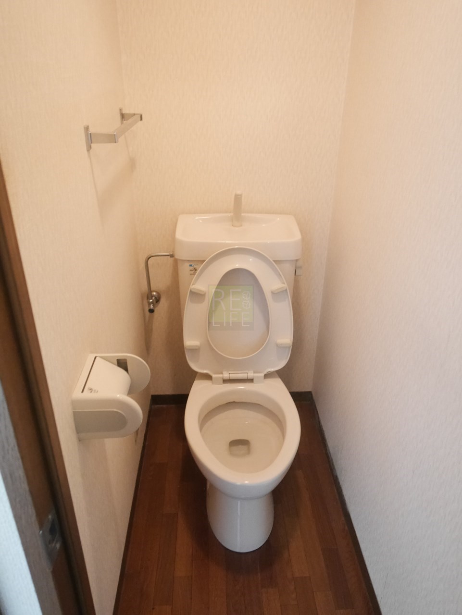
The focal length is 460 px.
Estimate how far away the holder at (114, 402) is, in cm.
100.4
